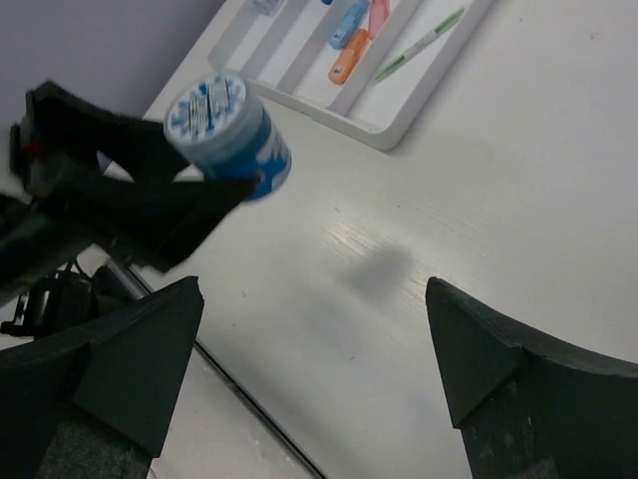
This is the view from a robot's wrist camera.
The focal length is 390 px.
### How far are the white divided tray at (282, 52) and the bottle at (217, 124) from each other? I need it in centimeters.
41.5 centimeters

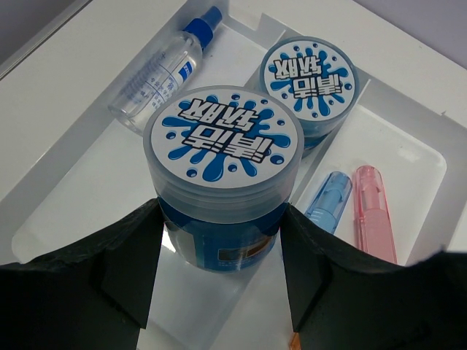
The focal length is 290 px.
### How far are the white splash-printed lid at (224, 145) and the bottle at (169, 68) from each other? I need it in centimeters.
14.4 centimeters

